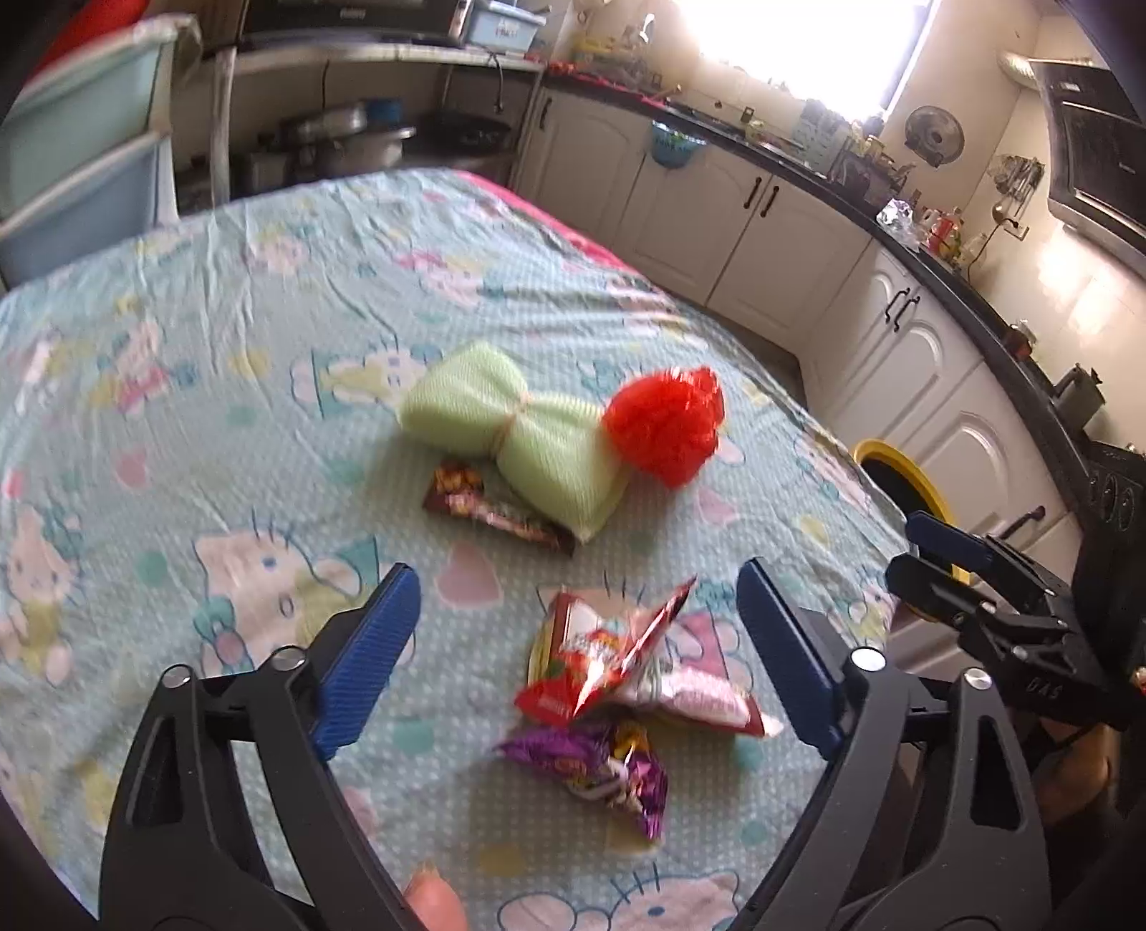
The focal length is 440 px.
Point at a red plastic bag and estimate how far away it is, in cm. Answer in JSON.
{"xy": [662, 422], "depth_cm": 23.7}
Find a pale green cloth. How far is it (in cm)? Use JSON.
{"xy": [471, 405], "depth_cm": 22.9}
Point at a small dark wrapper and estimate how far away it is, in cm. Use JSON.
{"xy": [455, 493], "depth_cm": 22.1}
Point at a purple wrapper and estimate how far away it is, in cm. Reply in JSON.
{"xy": [610, 764], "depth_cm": 13.8}
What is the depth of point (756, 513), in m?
0.29
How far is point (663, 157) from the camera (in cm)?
113.5
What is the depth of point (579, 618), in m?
0.18
